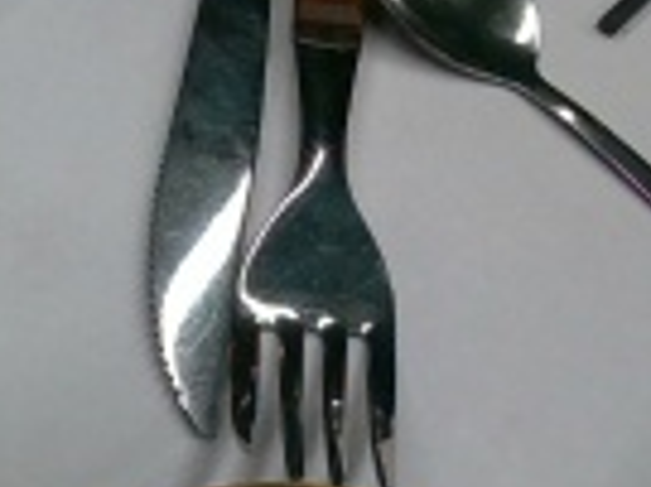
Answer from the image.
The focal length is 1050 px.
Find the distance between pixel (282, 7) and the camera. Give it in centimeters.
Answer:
20.6 centimetres.
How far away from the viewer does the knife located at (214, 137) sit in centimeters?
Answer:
17.8 centimetres.
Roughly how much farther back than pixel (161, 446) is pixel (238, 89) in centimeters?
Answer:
4.4 centimetres.
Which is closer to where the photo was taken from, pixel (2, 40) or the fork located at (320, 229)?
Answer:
The fork located at (320, 229).
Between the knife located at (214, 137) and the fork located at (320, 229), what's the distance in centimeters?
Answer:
2.6 centimetres.
